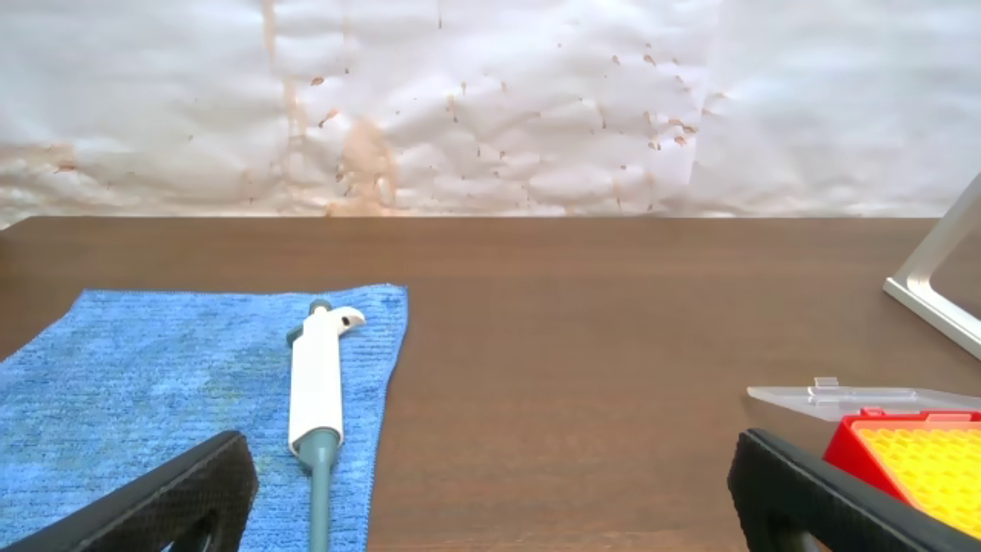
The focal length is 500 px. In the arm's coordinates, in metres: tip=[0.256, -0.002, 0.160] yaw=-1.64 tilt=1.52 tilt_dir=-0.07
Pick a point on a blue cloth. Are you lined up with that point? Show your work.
Blue cloth: at (155, 370)
Spot straight below the gripper: below the image
Error right in the image ≈ -0.243 m
Error up in the image ≈ 0.196 m
Image right, in the arm's axes = (cos(yaw), sin(yaw)) = (cos(-1.64), sin(-1.64)) = (-0.069, -0.998)
Image up, in the arm's axes = (-sin(yaw), cos(yaw)) = (0.998, -0.069)
Move = error right × image right + error up × image up = -0.243 × (-0.069, -0.998) + 0.196 × (0.998, -0.069) = (0.212, 0.229) m
Target = tip + move = (0.256, -0.002) + (0.212, 0.229) = (0.468, 0.227) m
Length of the move = √(0.212² + 0.229²) = 0.312 m
Lined up (within 0.02 m)? 0.312 ≥ 0.02, so no
